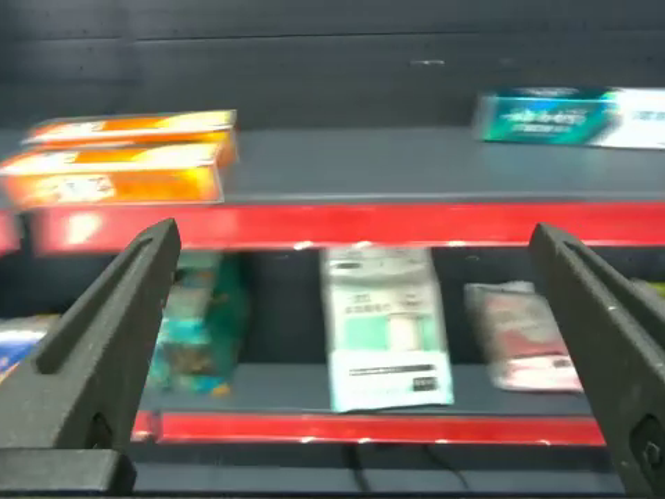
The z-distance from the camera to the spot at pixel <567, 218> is 41cm.
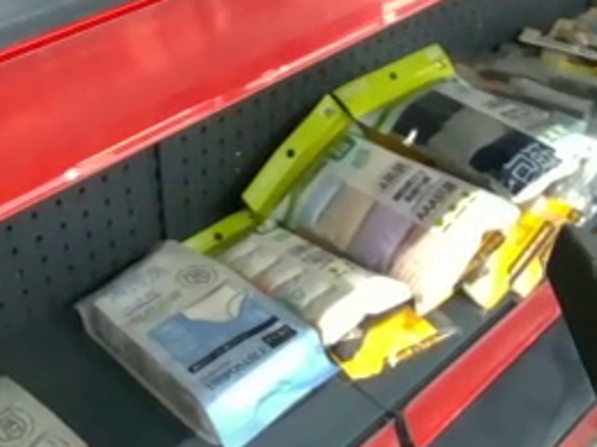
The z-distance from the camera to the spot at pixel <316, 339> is 64cm.
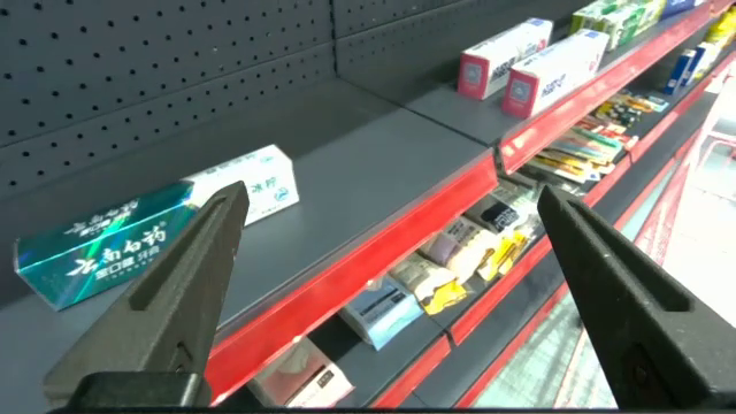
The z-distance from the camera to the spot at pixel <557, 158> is 109cm.
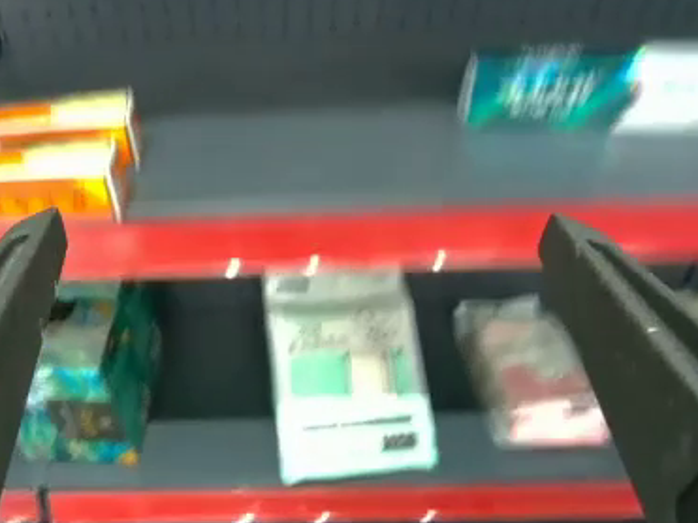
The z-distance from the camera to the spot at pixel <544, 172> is 46cm.
